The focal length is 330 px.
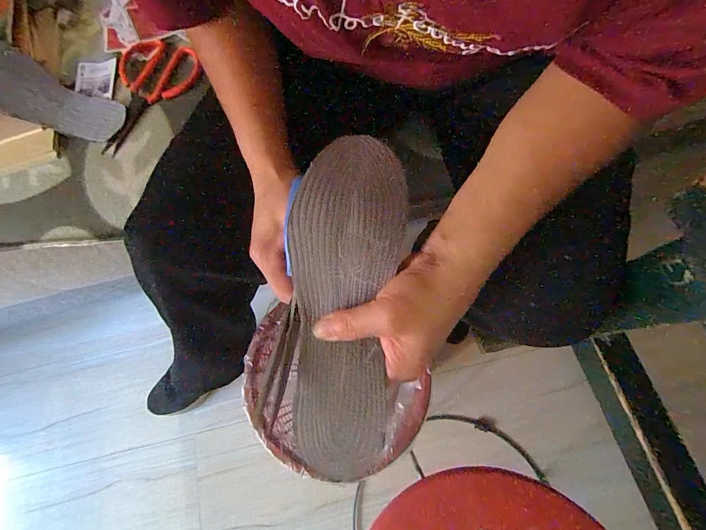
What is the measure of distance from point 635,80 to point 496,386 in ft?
2.024

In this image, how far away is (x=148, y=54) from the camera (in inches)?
17.54

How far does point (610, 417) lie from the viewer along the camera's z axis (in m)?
0.300

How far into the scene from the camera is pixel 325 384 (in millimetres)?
220

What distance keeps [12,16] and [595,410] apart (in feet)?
3.628

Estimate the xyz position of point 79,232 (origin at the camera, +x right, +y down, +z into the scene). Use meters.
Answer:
(-0.328, -0.039, 0.393)

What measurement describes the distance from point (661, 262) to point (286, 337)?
0.418 meters

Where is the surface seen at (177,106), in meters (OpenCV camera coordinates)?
(-0.224, -0.202, 0.420)

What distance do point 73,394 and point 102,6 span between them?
76.8 cm

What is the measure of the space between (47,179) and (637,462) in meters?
0.687

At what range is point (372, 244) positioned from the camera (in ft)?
0.747

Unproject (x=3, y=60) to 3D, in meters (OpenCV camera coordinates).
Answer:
(-0.458, -0.269, 0.431)

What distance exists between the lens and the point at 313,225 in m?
0.232

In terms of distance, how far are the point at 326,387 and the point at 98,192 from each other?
380 mm

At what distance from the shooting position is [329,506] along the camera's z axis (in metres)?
0.613

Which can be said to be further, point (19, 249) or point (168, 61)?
point (168, 61)

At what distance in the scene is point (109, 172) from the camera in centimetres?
39.9

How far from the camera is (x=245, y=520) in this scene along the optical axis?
2.026 feet

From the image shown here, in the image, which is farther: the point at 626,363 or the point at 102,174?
the point at 102,174

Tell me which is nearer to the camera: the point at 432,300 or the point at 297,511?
the point at 432,300

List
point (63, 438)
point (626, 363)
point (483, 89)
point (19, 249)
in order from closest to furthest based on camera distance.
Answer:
point (483, 89), point (626, 363), point (19, 249), point (63, 438)

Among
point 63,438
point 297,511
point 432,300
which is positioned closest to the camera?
point 432,300

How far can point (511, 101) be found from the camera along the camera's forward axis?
25.7 cm
